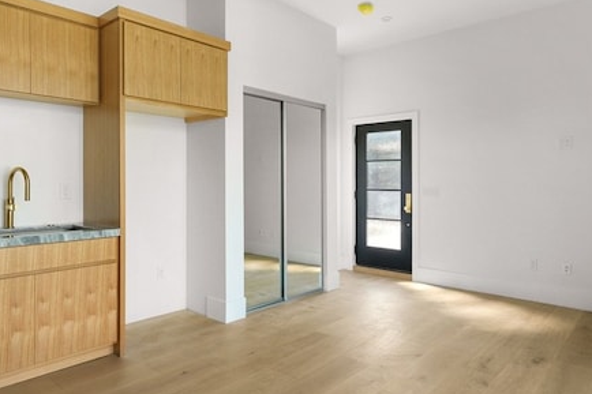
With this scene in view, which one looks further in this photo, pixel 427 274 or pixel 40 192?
pixel 427 274

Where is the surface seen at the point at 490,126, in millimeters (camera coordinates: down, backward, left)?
(-812, -4998, -2224)

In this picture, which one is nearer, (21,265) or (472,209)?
(21,265)

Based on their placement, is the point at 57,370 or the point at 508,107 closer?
the point at 57,370

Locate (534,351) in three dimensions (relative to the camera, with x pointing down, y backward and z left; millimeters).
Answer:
(1168, -3333, -1807)

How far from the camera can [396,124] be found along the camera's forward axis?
5.90 metres

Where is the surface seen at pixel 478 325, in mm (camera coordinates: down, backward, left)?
(1144, -3942, -1629)

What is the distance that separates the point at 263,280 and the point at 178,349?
4.20 feet

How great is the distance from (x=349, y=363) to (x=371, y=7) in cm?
350

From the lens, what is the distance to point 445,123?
5361mm

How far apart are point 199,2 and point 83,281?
2.74 metres

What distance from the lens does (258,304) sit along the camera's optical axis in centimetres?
446

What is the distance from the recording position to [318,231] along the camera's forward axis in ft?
16.9

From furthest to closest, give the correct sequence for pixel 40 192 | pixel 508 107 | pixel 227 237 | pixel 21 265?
pixel 508 107 > pixel 227 237 > pixel 40 192 > pixel 21 265

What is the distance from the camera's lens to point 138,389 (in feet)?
9.24

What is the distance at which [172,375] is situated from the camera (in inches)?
118

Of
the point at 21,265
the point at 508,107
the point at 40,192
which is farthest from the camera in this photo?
the point at 508,107

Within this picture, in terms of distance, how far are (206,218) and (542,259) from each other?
11.5 ft

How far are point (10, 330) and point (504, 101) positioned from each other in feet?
16.2

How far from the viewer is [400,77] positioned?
5763mm

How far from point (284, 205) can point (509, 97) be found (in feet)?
9.06

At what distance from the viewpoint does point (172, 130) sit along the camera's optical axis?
4271mm

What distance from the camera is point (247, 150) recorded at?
4.35m
